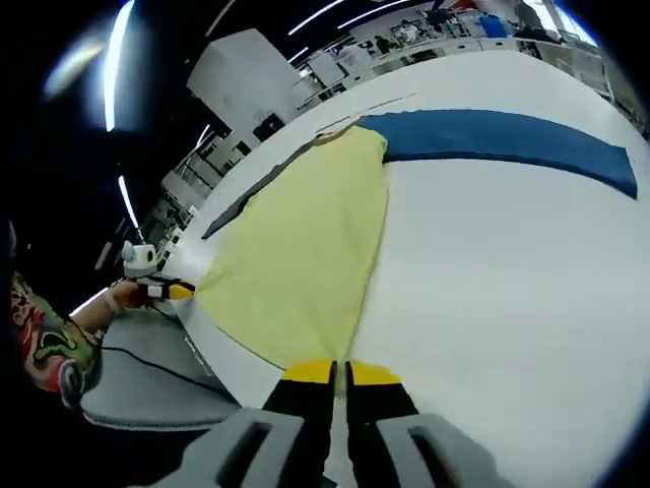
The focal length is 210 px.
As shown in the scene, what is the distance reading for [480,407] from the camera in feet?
0.21

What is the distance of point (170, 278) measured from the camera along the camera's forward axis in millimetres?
345

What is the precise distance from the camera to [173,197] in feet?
13.93

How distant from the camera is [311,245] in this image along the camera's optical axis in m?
0.20

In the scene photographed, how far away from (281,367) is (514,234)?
0.18 metres

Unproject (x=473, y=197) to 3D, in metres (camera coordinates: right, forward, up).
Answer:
(0.102, 0.132, 0.046)

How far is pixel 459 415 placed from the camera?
68 mm

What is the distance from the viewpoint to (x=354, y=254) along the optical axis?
0.16 metres

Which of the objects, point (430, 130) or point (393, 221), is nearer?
point (393, 221)

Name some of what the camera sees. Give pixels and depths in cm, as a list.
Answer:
- blue strip (498, 137): 14.5 cm

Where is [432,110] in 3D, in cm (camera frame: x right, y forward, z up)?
(14.4, 24.6, 22.7)

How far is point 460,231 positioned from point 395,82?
644mm

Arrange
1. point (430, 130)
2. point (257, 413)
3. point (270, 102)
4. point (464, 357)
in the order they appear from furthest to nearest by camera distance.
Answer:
point (270, 102) > point (430, 130) > point (464, 357) > point (257, 413)

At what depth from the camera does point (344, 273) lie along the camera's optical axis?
0.16 m

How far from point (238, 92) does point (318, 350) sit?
3.28 meters

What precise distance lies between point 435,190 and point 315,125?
602 mm

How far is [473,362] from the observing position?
0.08m

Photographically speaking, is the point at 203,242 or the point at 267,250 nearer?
the point at 267,250
